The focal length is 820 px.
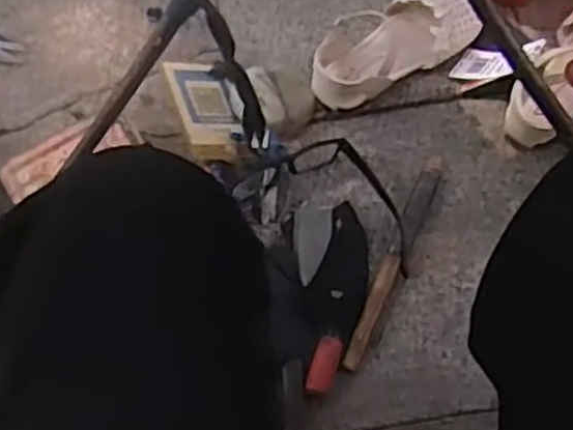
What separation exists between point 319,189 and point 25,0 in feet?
1.222

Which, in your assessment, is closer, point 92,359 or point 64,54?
point 92,359

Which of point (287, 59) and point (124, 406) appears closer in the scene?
point (124, 406)

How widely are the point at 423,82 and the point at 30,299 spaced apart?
1.807ft

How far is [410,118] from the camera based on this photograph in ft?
2.572

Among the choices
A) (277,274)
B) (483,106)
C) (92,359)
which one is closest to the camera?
(92,359)

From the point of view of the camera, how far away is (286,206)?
0.733 m

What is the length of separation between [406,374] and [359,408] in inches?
1.99

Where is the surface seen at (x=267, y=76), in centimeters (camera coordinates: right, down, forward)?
(-1.8, -13.1, 77.1)

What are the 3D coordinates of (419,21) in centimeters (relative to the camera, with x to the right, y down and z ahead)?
(12.5, -18.2, 77.1)

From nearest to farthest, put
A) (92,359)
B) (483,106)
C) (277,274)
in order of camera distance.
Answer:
(92,359), (277,274), (483,106)

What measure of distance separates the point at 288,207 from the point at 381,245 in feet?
0.297

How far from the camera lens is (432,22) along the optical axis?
761 mm

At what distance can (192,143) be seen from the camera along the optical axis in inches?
28.91

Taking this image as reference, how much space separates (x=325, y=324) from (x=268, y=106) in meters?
0.208

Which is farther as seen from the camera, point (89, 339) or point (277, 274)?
point (277, 274)

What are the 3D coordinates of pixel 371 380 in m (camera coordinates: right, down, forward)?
(0.073, 0.142, 0.701)

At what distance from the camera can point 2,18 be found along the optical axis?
845mm

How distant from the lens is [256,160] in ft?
2.410

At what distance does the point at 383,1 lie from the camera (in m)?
0.823

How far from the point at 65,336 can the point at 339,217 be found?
17.54 inches

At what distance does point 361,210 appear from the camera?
75.1cm

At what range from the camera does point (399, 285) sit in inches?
28.59
